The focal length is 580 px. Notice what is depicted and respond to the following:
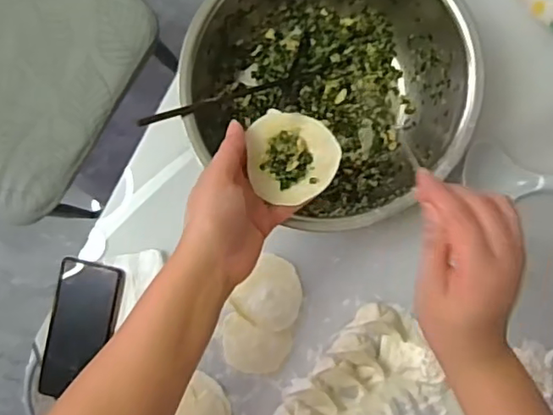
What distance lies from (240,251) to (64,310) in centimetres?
31.6

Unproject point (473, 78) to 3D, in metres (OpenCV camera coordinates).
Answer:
(0.172, -0.114, 0.552)

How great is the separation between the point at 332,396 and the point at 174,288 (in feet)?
1.015

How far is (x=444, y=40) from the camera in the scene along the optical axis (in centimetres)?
58.7

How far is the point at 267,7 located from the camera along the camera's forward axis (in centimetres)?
61.3

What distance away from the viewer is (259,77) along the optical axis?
64.2 cm

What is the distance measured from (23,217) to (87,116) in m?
0.220

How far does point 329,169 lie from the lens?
48.0 cm

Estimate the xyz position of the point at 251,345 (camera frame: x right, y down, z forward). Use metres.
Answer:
(-0.030, 0.156, 0.648)

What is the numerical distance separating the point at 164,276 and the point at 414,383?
14.10 inches

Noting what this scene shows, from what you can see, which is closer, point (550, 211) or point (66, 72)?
point (550, 211)

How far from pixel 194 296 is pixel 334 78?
0.316m

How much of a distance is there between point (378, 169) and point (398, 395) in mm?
246

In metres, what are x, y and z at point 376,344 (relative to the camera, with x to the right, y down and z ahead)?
(0.105, 0.149, 0.644)

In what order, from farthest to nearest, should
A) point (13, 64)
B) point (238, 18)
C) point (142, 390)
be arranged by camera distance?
point (13, 64) > point (238, 18) > point (142, 390)

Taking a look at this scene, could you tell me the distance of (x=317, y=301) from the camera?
0.648 meters

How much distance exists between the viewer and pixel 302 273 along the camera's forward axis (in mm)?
649

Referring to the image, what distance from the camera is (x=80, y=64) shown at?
3.136ft

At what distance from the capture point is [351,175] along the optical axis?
2.062 ft

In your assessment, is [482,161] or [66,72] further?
[66,72]

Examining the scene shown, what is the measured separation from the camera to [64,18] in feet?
3.080

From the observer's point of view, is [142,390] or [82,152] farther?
[82,152]

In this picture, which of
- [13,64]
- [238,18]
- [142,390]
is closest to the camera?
[142,390]
